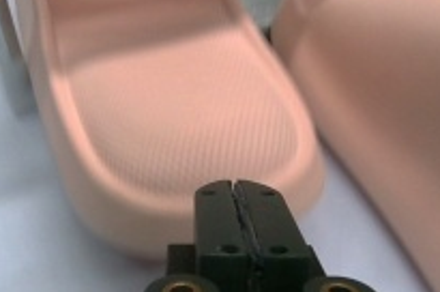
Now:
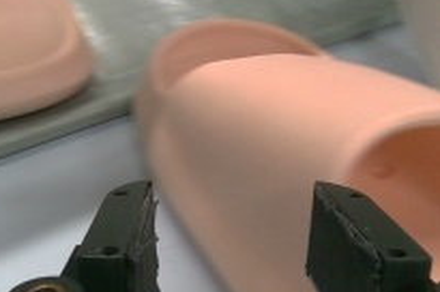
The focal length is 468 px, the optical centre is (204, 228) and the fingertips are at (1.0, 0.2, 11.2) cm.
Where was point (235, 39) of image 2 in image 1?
out of view
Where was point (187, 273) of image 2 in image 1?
[342, 201]
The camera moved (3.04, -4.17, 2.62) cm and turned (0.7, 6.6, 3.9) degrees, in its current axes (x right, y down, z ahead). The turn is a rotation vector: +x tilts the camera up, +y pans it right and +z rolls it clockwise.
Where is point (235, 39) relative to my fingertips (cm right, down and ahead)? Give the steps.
Match in image 1: out of view, so can't triangulate
Depth ≈ 21.0 cm
Right of the camera = (x − centre x) × depth ÷ focal length = (235 − 204) × 21.0 ÷ 468 = 1.4 cm
Down from the camera = (y − centre y) × depth ÷ focal length = (39 − 228) × 21.0 ÷ 468 = -8.5 cm
Offset = (right, down, depth) − fingertips = (1.4, -8.5, 21.0) − (1.0, 0.2, 11.2) = (0.4, -8.7, 9.8) cm
Between the fingers? no
